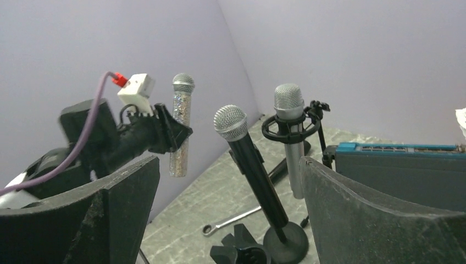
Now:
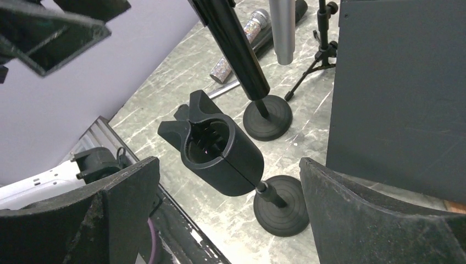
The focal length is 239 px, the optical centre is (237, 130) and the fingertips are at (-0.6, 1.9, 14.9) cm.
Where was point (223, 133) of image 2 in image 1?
[259, 258]
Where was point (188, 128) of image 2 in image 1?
[235, 253]
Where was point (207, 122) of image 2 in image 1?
[249, 250]
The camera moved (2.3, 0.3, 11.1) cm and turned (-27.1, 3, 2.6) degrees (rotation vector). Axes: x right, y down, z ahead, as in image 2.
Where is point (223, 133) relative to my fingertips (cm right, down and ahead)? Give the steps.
Match in image 1: (259, 258)
Lens distortion: small
Without the rotation = (259, 258) rotated by (27.1, -3, -2.6) degrees = (247, 134)
Parallax in x = 247 - 223 = 24 px
Pixels from centre = 247 - 237 = 10 px
Depth = (focal length * move right - pixels from centre * move ahead) / parallax = (239 * 2.3 - 10 * 11.1) / 24 = (549.7 - 111) / 24 = 438.7 / 24 = 18.3 cm
Right of the camera = (x - centre x) * depth / focal length = (223 - 237) * 18.3 / 239 = -1.1 cm
Down from the camera = (y - centre y) * depth / focal length = (133 - 130) * 18.3 / 239 = 0.2 cm
From the fingertips = (right, down, depth) - fingertips = (-1.1, 0.2, 18.3) - (-0.6, 1.9, 14.9) = (-0.5, -1.7, 3.4) cm
Between the fingers? no
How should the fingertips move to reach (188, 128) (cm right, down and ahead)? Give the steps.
Match in image 1: (235, 253)
Lens distortion: small
Without the rotation = (235, 253) rotated by (27.1, -3, -2.6) degrees = (226, 131)
Parallax in x = 226 - 188 = 38 px
Pixels from centre = 226 - 237 = -11 px
Depth = (focal length * move right - pixels from centre * move ahead) / parallax = (239 * 2.3 - (-11) * 11.1) / 38 = (549.7 - (-122.1)) / 38 = 671.8 / 38 = 17.7 cm
Right of the camera = (x - centre x) * depth / focal length = (188 - 237) * 17.7 / 239 = -3.6 cm
Down from the camera = (y - centre y) * depth / focal length = (128 - 130) * 17.7 / 239 = -0.1 cm
From the fingertips = (right, down, depth) - fingertips = (-3.6, -0.1, 17.7) - (-0.6, 1.9, 14.9) = (-3.0, -2.0, 2.8) cm
Between the fingers? no
